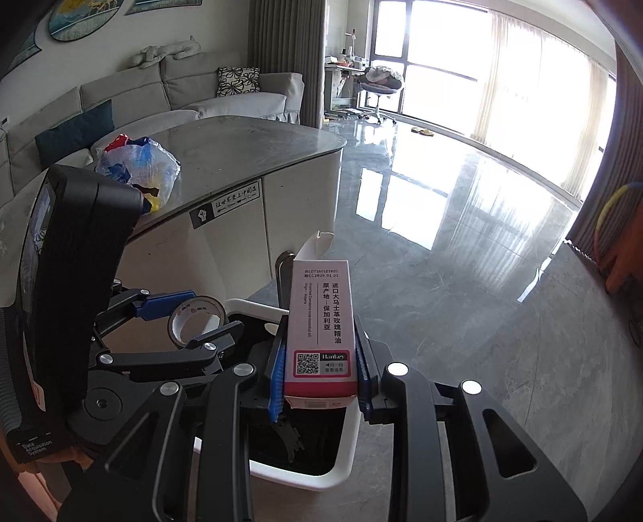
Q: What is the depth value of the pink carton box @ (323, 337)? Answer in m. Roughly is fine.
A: Close to 0.10 m.
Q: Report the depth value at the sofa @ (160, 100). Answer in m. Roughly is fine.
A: About 1.33 m from the camera.
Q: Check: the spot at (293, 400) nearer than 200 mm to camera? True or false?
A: True
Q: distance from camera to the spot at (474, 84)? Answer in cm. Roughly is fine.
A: It's 217 cm away.
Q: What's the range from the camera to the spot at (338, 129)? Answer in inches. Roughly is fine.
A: About 92 in from the camera.
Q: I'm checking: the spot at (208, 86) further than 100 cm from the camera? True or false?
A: True
